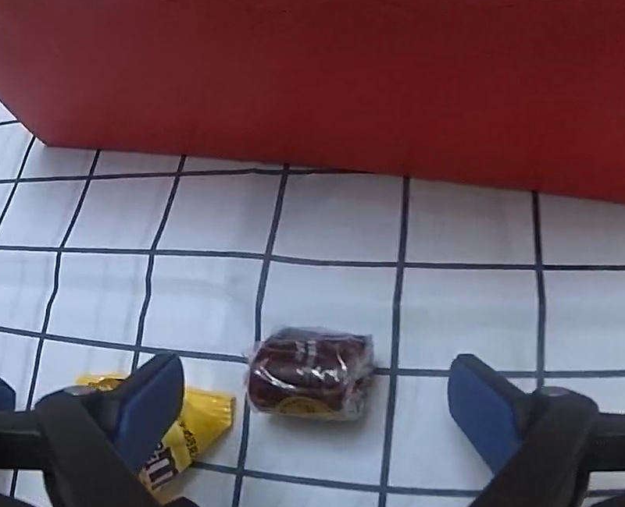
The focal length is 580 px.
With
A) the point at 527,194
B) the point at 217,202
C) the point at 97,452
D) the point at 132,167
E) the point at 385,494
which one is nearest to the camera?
the point at 97,452

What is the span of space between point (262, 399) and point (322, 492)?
0.041 meters

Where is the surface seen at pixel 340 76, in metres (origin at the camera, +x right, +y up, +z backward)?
(0.008, 0.051, -0.163)

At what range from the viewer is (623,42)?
11.7 centimetres

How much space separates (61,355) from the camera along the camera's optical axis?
219 millimetres

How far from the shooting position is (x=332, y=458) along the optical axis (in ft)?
0.591

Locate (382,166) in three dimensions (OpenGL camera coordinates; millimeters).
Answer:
(26, 32, -212)

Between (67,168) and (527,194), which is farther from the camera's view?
(67,168)

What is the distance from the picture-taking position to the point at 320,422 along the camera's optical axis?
0.186 meters

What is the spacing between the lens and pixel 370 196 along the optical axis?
216 millimetres

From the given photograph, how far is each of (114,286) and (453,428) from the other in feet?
0.462

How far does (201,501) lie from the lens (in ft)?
0.603

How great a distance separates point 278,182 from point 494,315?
0.321 feet

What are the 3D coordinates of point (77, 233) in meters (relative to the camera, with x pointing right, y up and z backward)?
(-0.104, 0.008, -0.243)

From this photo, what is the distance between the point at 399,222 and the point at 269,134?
2.26 inches

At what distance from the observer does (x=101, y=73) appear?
7.62 inches

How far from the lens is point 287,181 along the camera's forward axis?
8.95 inches

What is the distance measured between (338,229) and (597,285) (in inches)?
3.75

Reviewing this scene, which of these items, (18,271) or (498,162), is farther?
(18,271)

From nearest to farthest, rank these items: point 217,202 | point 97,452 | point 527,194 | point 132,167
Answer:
point 97,452
point 527,194
point 217,202
point 132,167

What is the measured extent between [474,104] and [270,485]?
136 millimetres

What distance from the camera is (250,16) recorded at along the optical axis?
0.145 meters
